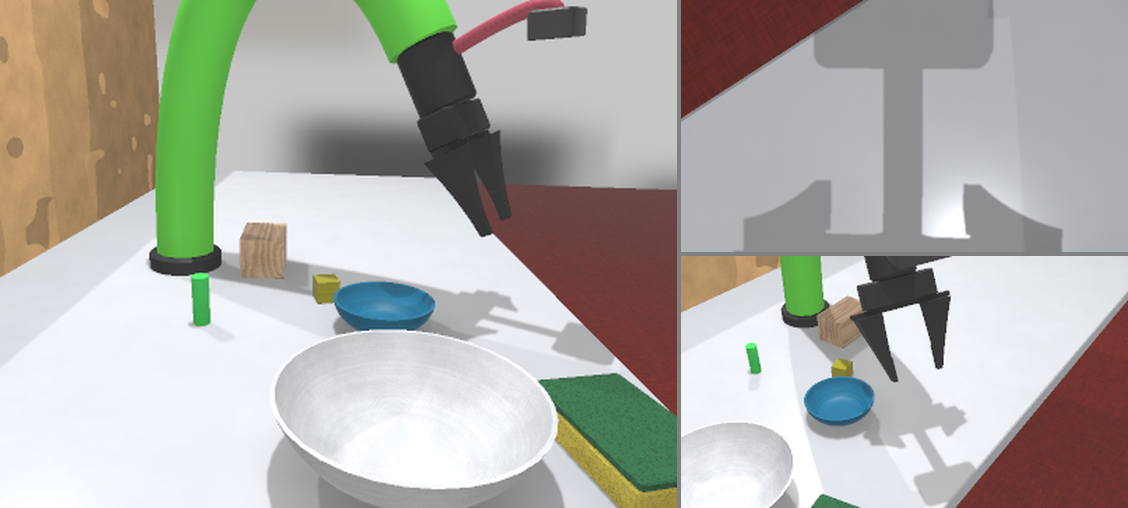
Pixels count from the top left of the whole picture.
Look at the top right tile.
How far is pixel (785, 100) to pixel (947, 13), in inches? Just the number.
3.4
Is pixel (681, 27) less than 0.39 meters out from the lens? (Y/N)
N
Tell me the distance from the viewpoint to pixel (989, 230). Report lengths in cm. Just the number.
26.8
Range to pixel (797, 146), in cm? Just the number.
27.6
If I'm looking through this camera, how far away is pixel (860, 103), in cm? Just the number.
27.5
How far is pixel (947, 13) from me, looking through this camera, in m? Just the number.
0.274
